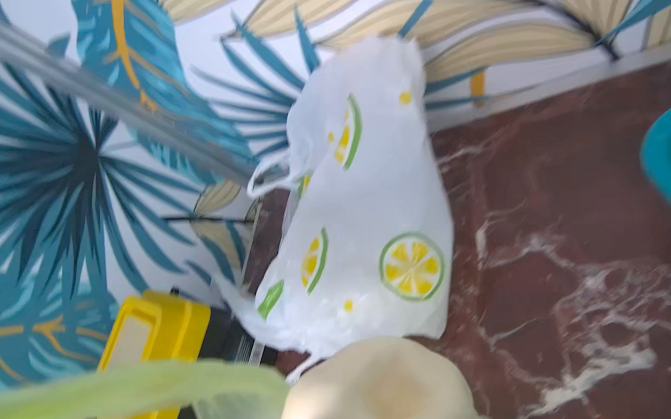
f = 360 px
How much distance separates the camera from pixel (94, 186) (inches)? 25.3 in from the camera.
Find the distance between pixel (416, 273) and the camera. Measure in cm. Pixel (416, 273) sits about 34.3 cm away.
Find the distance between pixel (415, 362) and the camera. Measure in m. It's 0.097 m away.
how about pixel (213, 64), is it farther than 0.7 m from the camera no
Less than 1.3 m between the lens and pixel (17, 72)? yes
